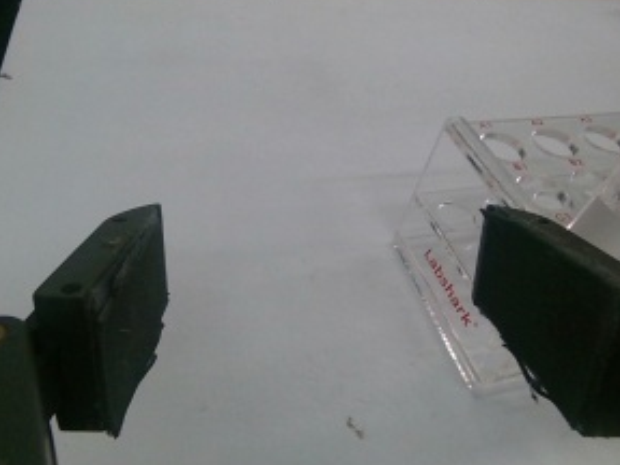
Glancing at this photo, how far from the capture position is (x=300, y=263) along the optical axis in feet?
0.708

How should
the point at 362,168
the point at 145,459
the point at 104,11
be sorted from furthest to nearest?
the point at 104,11 > the point at 362,168 > the point at 145,459

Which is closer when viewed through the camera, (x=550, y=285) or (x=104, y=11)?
(x=550, y=285)

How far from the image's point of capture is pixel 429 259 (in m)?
0.207

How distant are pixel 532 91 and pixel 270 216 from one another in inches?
9.47

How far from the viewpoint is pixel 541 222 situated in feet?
0.314

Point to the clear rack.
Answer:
(552, 186)

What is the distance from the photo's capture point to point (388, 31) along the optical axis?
15.15 inches

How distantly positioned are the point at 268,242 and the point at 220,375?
2.72 inches

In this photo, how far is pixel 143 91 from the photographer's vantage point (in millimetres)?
282

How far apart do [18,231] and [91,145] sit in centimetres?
6.5

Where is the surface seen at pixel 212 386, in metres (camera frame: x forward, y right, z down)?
(0.172, -0.037, 0.057)

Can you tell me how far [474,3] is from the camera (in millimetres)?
450

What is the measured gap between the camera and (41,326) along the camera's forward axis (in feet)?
0.209

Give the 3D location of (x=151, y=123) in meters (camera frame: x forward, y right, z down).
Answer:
(0.263, -0.092, -0.063)

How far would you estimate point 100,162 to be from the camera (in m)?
0.237

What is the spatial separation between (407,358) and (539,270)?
116 millimetres

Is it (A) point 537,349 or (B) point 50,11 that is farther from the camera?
(B) point 50,11
